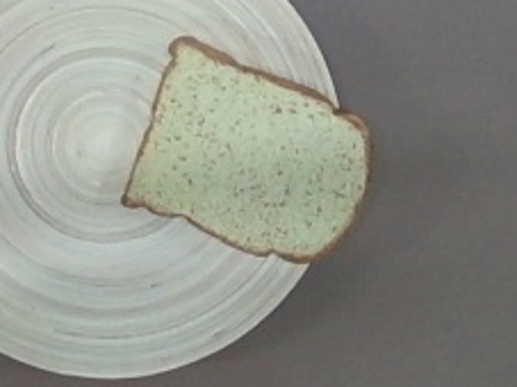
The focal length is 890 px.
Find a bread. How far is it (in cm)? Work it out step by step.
Position in the image: (249, 158)
Edge pixels: (150, 118), (360, 199)
Apparent span = √((360 - 150)² + (199 - 118)²) = 225 px
Real span ≈ 14.0 cm
Depth = focal length × real span / apparent span = 890 × 14.0 / 225 = 55.4 cm
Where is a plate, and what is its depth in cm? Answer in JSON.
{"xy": [21, 69], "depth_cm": 58.2}
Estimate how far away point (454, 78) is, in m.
0.587
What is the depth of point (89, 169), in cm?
59.5
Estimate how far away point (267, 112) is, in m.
0.543
